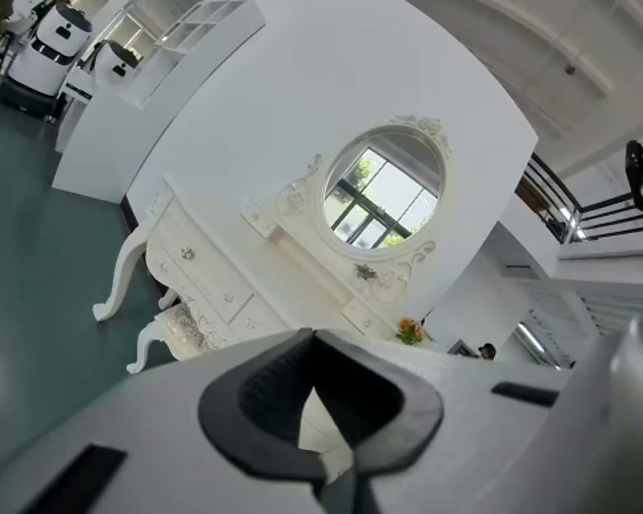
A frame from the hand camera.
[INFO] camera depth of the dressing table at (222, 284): 43.5cm
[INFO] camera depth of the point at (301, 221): 81.5cm
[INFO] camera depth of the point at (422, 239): 75.2cm
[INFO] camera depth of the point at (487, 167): 73.9cm
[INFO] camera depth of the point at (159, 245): 44.9cm
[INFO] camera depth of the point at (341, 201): 84.4cm
